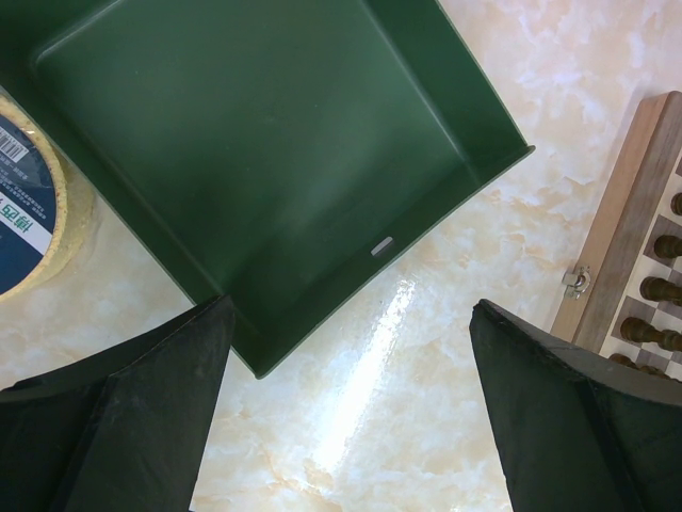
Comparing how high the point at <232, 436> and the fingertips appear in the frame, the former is lower.
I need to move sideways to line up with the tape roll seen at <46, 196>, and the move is 0.139m left.
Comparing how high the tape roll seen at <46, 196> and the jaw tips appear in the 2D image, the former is higher.
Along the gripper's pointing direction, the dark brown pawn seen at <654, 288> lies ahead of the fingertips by 0.087m.
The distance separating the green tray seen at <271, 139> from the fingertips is 0.139m.
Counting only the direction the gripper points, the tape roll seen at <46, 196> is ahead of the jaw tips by 0.059m.
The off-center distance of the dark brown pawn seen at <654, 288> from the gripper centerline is 0.211m right.
